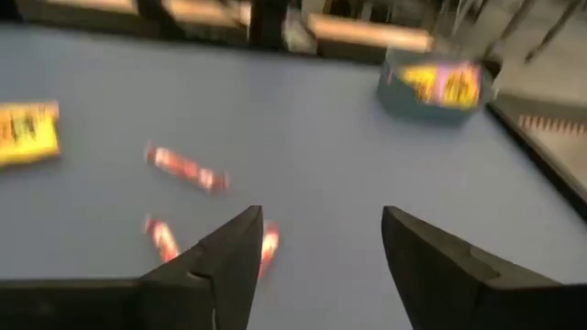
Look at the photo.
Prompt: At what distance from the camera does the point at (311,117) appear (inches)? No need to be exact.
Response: Looks like 15 inches.

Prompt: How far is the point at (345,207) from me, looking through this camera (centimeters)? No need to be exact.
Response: It's roughly 30 centimeters from the lens.

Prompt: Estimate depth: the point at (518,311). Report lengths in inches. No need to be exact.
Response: About 2 inches from the camera.

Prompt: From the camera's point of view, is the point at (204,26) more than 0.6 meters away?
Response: No

